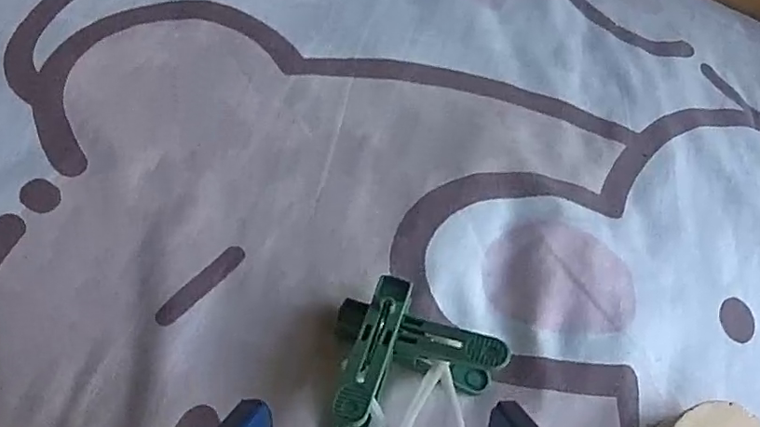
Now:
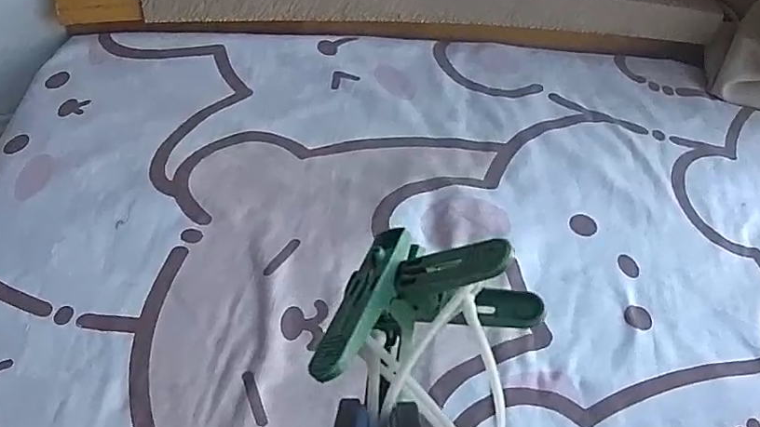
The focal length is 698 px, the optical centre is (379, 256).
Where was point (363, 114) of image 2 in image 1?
[412, 16]
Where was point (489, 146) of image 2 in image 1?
[613, 130]
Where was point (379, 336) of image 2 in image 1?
moved
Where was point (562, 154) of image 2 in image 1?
[716, 175]
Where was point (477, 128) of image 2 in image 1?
[596, 92]
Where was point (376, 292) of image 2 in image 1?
moved
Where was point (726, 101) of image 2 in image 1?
out of view
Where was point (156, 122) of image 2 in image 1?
out of view
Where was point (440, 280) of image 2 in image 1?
moved
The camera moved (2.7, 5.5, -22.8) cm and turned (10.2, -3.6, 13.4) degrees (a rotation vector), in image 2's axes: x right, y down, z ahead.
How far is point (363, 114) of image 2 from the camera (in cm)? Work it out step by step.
Same point in image 1: (412, 16)
Lens distortion: too large to triangulate
Depth ≈ 52.8 cm
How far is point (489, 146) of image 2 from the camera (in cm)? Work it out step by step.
Same point in image 1: (613, 130)
Lens distortion: too large to triangulate
Depth ≈ 51.3 cm
